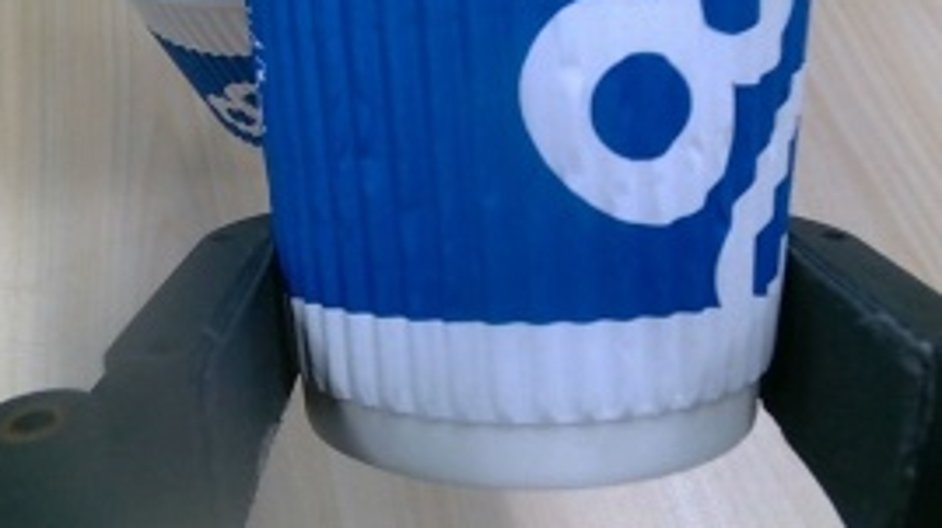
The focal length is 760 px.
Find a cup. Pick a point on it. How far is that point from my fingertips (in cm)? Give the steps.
Where the fingertips would meet: pixel (510, 263), depth ≈ 11.2 cm
Cup: pixel (523, 117), depth ≈ 6.4 cm
Ahead = object depth − fingertip depth = 6.4 − 11.2 = -4.8 cm
Right of the fingertips ≈ -0.3 cm
Down from the fingertips ≈ -1.5 cm
Total distance = √(ahead² + right² + down²) = √((-4.8)² + (-0.3)² + (-1.5)²) = 5.0 cm
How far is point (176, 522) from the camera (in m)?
0.067
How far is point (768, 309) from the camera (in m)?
0.079
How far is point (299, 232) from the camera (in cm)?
7.7
